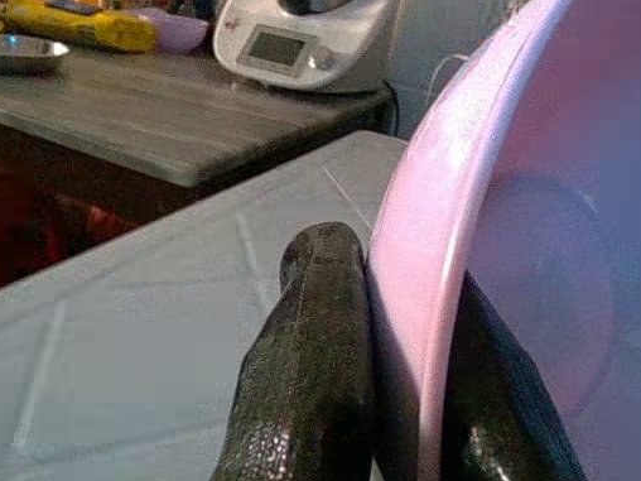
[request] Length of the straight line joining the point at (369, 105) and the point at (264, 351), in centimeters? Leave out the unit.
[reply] 87.0
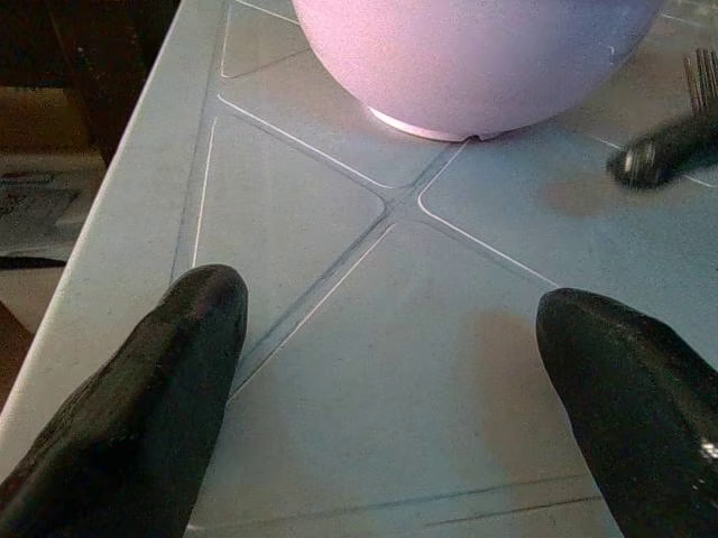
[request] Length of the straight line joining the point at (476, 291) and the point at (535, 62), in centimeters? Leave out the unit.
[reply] 7.1
